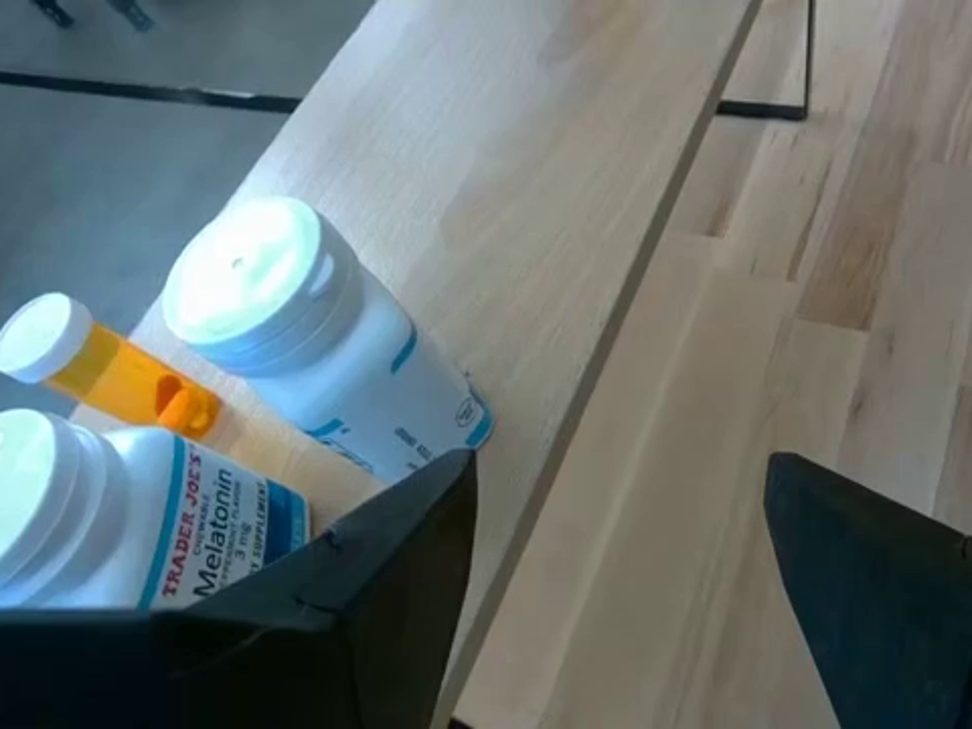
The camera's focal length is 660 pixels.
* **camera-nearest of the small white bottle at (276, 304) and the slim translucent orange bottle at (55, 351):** small white bottle
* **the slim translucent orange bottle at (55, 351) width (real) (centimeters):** 2.3
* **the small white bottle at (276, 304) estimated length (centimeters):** 8.8
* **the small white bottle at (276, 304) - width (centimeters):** 3.6
